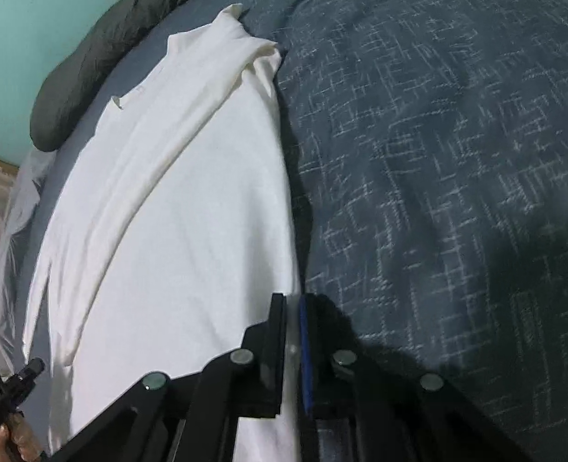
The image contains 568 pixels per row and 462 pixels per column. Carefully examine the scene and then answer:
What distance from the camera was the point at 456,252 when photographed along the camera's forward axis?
0.285 feet

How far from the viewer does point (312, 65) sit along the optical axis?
17.1 centimetres

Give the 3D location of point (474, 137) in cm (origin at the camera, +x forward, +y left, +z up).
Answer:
(9.2, -7.9, 3.9)

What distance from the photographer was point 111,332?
195mm

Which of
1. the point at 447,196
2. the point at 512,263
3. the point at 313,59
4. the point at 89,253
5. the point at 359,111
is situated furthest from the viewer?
the point at 89,253

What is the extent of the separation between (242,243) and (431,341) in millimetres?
96

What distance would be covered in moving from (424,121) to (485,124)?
0.029m

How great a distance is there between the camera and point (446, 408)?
59 mm

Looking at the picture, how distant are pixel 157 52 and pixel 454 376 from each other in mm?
669

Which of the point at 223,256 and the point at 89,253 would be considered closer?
the point at 223,256

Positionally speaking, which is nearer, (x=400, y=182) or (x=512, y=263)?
(x=512, y=263)

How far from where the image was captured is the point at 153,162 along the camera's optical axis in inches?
8.44

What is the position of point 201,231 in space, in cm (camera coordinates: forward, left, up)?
(15.7, 4.7, 0.0)

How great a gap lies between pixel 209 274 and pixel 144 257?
0.249ft

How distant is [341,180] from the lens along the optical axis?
12.8 centimetres

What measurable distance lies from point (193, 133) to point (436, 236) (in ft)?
0.586

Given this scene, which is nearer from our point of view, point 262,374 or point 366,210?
point 262,374

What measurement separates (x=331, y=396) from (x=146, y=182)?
0.211m

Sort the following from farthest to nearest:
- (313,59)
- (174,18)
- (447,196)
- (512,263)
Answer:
(174,18)
(313,59)
(447,196)
(512,263)

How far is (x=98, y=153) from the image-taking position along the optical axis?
38.9 cm

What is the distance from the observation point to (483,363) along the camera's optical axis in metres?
0.069

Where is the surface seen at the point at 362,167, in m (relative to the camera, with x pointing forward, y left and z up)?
(0.123, -0.036, 0.029)

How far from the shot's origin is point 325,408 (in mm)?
70
